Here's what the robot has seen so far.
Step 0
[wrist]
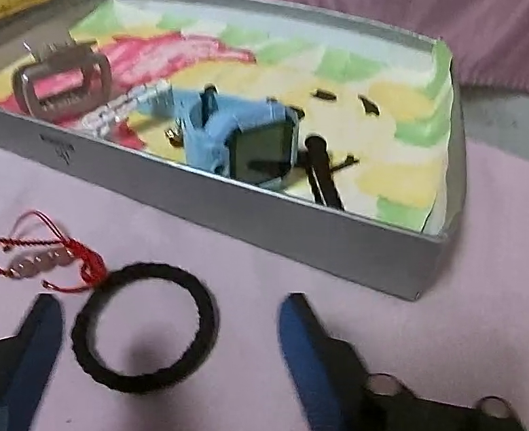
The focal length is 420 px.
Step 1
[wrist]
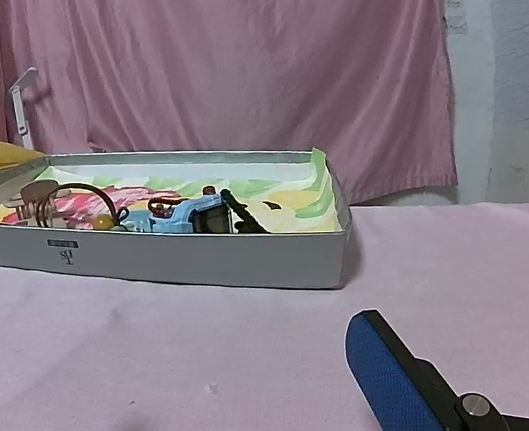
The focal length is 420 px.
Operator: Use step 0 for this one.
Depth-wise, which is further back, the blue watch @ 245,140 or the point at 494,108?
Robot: The point at 494,108
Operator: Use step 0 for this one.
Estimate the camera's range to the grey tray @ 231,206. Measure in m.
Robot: 0.168 m
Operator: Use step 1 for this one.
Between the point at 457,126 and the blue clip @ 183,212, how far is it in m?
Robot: 1.387 m
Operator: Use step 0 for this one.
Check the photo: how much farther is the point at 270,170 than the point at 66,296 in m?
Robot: 0.040 m
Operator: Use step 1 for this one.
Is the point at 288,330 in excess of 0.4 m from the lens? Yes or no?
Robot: No
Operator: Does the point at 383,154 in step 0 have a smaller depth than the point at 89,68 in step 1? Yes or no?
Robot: Yes
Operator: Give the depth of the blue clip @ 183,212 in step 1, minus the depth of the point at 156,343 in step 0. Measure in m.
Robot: 0.110 m
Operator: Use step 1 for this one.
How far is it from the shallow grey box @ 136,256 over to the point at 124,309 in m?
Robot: 0.035 m
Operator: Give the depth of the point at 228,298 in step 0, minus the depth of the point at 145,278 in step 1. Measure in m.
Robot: -0.092 m
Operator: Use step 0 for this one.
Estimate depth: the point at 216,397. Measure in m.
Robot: 0.136 m
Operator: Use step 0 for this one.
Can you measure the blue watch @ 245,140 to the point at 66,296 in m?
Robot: 0.099 m
